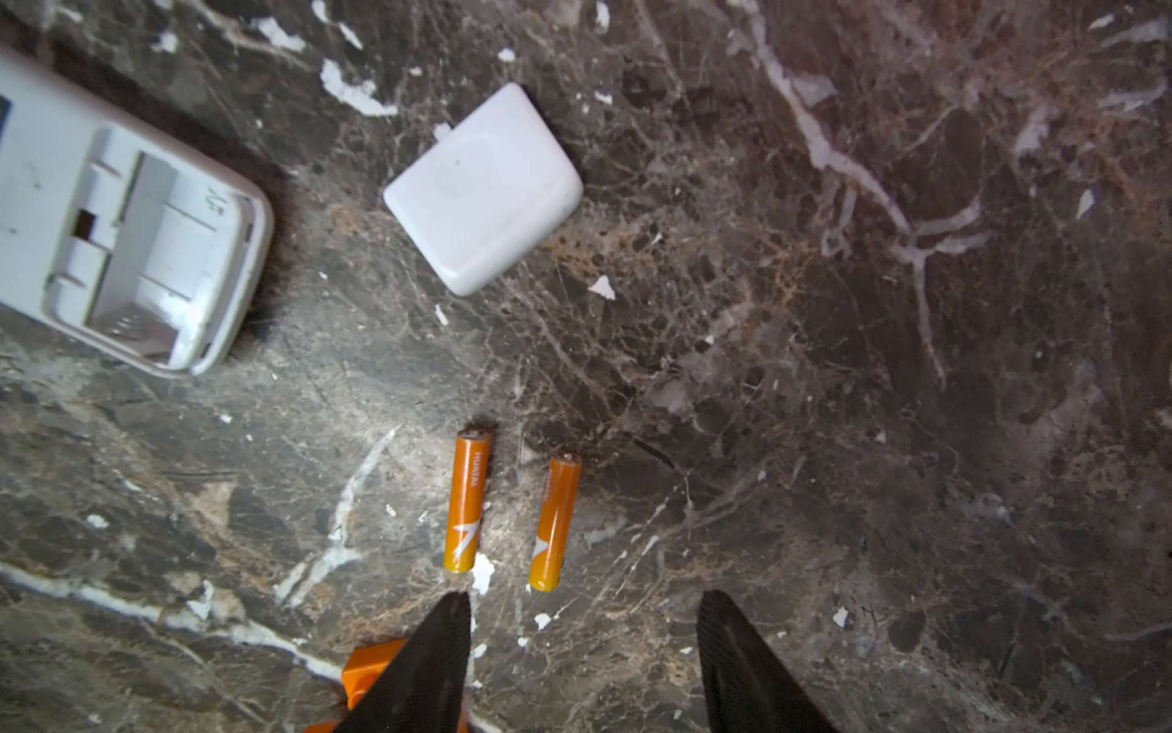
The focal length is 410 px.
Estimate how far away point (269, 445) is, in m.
0.130
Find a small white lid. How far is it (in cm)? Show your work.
Pixel: (485, 191)
Endpoints: (417, 247), (555, 138)
Size in the image = sqrt((555 - 417)**2 + (247 - 138)**2) = 176 px
Physical size ~ 4.9 cm
Depth = focal length * physical size / size in the image = 410 * 4.9 / 176 = 11.4 cm
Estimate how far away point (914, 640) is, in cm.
16.4
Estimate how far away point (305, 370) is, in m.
0.126
